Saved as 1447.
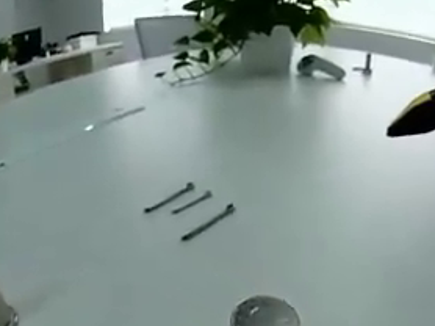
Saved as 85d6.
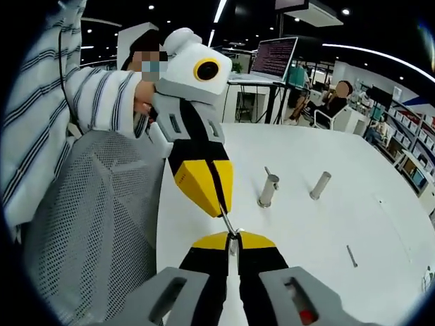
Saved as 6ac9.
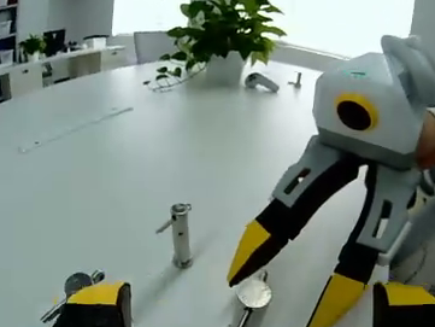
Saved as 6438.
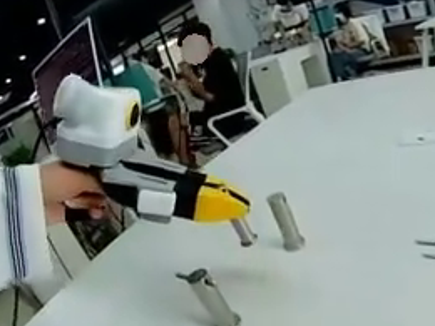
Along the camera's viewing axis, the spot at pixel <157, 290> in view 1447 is 17.8 centimetres out.
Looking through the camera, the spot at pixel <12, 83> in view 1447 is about 230.6 centimetres away.
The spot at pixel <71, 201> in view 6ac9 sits 27.6 centimetres from the camera.
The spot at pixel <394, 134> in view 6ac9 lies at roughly 12.1 centimetres from the camera.
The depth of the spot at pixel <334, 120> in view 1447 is 46.2 centimetres.
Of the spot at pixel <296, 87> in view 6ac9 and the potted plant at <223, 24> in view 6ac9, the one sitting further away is the spot at pixel <296, 87> in view 6ac9.
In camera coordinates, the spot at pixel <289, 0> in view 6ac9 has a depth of 207.5 centimetres.
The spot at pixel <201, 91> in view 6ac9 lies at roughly 77.2 centimetres from the camera.
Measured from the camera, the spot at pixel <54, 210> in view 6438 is 29.4 centimetres away.
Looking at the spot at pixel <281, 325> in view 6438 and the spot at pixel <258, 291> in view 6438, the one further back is the spot at pixel <258, 291> in view 6438.
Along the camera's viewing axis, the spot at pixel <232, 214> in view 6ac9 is 28.1 centimetres out.
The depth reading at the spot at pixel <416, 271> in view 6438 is 25.7 centimetres.
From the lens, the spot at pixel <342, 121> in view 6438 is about 72.1 centimetres away.
